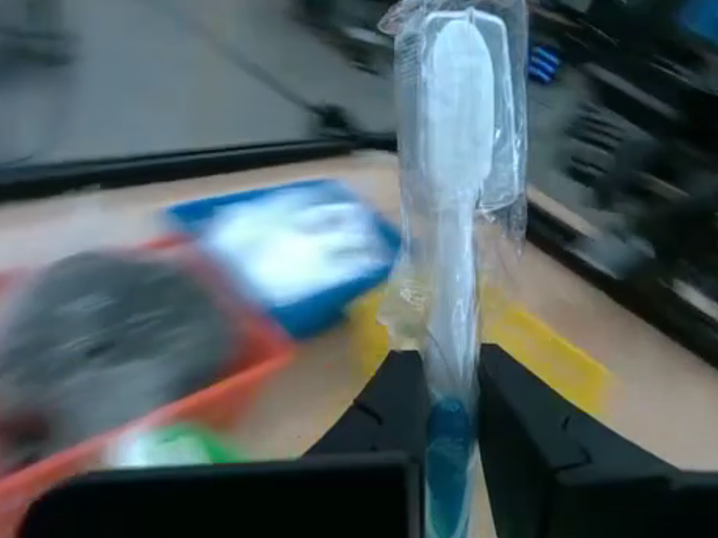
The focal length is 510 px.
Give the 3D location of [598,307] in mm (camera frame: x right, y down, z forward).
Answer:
(271, 43, 550)

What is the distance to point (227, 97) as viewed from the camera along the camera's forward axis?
3.009 meters

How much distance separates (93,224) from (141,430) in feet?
0.754

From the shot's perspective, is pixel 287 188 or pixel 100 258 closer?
pixel 100 258

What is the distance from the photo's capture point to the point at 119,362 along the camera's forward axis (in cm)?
24.0

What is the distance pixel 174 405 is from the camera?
244 millimetres

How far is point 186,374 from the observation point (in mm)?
256

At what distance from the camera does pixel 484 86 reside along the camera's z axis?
0.352 feet

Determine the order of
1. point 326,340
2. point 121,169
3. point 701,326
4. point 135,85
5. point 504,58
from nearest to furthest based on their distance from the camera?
point 504,58, point 326,340, point 121,169, point 701,326, point 135,85

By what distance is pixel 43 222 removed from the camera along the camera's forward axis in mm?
385

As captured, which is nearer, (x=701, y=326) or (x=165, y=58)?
(x=701, y=326)

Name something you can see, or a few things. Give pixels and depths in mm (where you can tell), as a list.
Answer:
- handle (446,429): 95 mm
- clear wrapper (451,174)

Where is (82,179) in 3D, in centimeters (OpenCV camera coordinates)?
(-21.7, -7.1, 41.8)

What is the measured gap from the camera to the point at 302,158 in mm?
604

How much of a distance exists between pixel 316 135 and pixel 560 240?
13.18 inches

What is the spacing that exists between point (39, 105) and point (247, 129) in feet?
2.987

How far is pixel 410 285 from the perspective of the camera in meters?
0.109

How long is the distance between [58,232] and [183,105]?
8.512 ft
